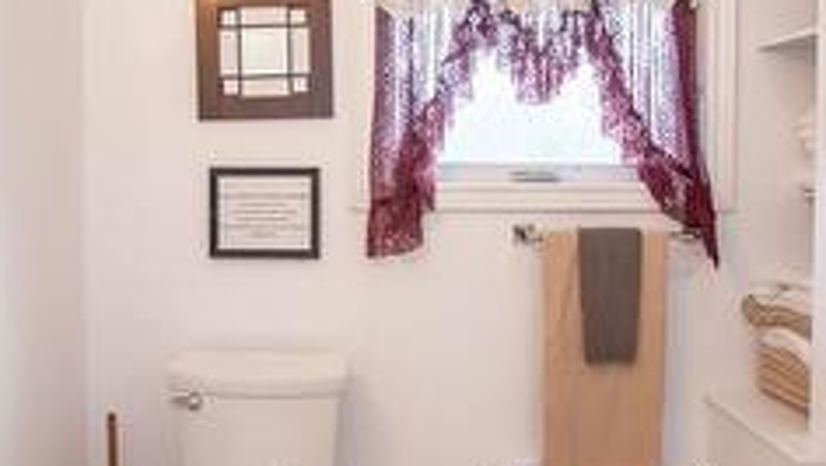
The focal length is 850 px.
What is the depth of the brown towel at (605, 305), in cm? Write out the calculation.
Edges: (610, 227), (610, 365)
Physical size ≈ 33.7 cm
Size in the image = 365 - 227 = 138 px
Depth = focal length * physical size / size in the image = 850 * 33.7 / 138 = 207.6 cm
